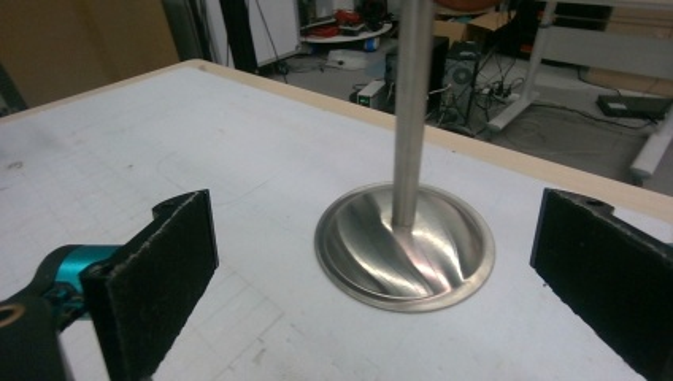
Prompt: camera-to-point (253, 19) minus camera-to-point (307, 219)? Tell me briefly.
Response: Compared with point (307, 219), point (253, 19) is farther from the lens by 1.91 m.

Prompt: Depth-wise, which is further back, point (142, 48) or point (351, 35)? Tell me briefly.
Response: Comparing how far point (142, 48) and point (351, 35) are from the camera, the farther is point (351, 35).

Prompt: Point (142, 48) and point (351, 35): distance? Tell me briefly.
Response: Between point (142, 48) and point (351, 35), the distance is 1.59 m.

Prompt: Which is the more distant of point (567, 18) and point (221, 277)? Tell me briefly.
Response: For point (567, 18) versus point (221, 277), the deeper object is point (567, 18).

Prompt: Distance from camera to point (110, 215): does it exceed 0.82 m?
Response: no

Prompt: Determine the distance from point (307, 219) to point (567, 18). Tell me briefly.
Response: The Euclidean distance from point (307, 219) to point (567, 18) measures 1.83 m.

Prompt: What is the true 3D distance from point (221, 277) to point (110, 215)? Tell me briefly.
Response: Measured point to point, point (221, 277) and point (110, 215) are 0.16 m apart.

